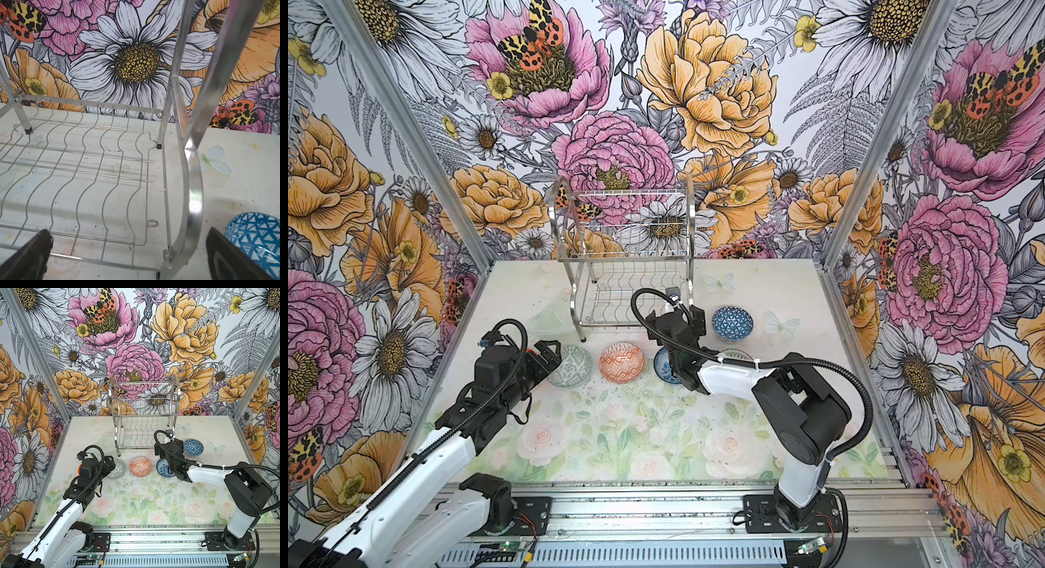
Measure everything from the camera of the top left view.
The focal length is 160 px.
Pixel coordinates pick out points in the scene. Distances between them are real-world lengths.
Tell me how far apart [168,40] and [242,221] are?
0.33 meters

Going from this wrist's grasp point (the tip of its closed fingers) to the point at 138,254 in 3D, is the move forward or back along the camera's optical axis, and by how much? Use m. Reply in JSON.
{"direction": "forward", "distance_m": 0.119}

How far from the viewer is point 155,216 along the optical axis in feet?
0.82

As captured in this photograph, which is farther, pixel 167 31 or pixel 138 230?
pixel 167 31

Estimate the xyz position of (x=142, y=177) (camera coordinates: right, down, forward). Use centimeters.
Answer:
(0.4, 6.8, 30.2)

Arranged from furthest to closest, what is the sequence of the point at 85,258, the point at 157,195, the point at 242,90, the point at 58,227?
the point at 242,90 > the point at 157,195 > the point at 58,227 > the point at 85,258

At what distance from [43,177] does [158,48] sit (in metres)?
0.34

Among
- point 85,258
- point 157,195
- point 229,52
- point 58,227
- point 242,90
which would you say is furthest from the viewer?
point 242,90

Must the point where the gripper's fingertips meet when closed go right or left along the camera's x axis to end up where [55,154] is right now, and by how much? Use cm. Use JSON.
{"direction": "left", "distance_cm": 17.1}

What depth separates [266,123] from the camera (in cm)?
45.6

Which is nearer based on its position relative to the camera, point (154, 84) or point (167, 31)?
point (167, 31)

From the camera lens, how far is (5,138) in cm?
33.6

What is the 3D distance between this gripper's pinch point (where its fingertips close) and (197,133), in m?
0.09

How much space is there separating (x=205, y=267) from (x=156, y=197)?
0.11m

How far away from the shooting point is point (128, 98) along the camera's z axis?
43.0cm

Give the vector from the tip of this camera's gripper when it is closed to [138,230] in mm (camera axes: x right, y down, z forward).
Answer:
(6, 73, 141)

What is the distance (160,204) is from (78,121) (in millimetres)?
286

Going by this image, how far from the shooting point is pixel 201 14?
320 mm

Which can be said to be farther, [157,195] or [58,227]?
[157,195]

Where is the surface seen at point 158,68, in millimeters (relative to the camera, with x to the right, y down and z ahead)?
(43, -156, 380)

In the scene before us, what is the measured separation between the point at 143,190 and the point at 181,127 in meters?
0.15

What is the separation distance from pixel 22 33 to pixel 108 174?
0.36 m

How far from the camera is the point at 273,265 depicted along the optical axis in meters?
0.21

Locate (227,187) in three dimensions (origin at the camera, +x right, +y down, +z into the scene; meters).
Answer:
(0.166, 0.086, 0.309)

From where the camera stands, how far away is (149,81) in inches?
15.75

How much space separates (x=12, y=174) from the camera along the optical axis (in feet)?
0.89

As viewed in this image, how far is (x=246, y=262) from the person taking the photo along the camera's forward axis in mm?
65
